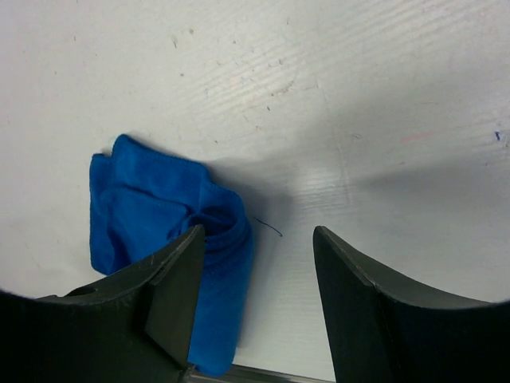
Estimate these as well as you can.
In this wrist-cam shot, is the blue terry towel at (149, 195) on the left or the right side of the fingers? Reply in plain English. To line up with the blue terry towel, the gripper must shift left.
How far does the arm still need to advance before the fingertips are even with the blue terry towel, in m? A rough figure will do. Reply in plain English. Measured along the approach axis, the fingertips are short of the blue terry towel by 0.07 m.
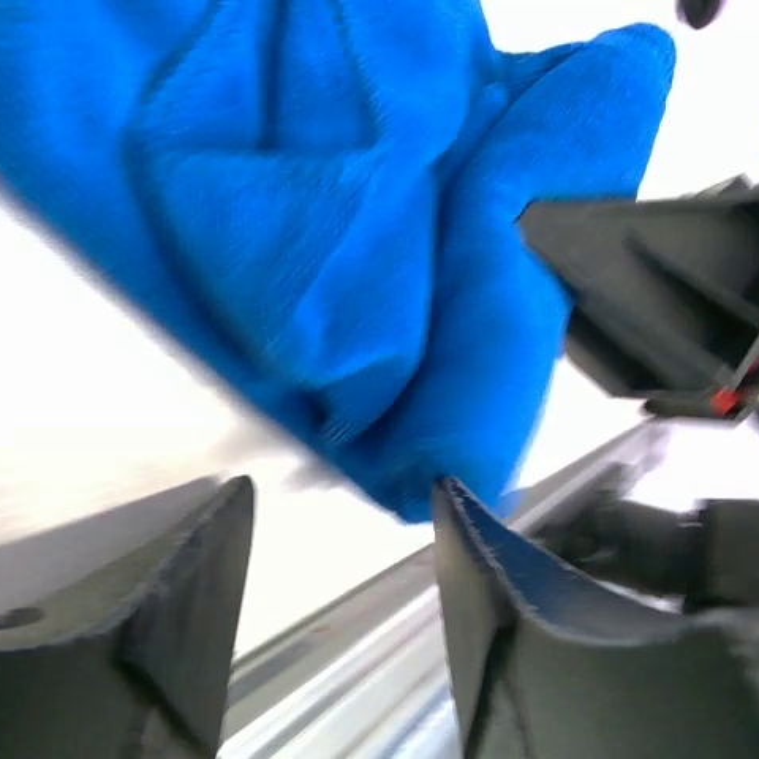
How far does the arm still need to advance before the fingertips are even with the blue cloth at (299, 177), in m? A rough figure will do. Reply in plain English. Measured along the approach axis, the fingertips are short of the blue cloth by 0.04 m.
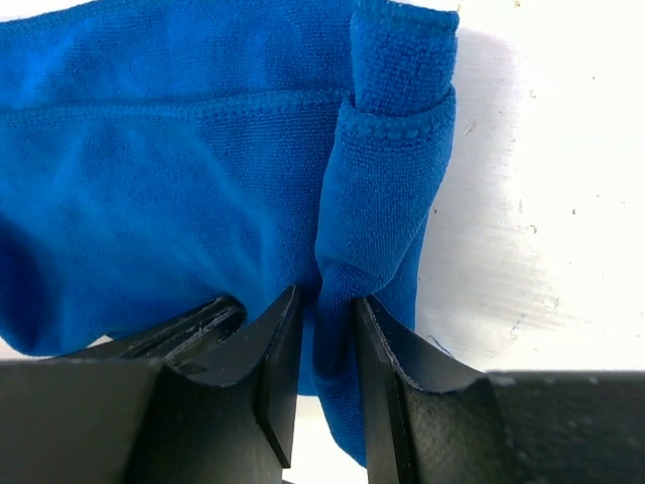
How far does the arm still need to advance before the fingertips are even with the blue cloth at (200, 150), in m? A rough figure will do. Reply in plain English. Measured along the approach axis, the fingertips are short of the blue cloth by 0.04 m.
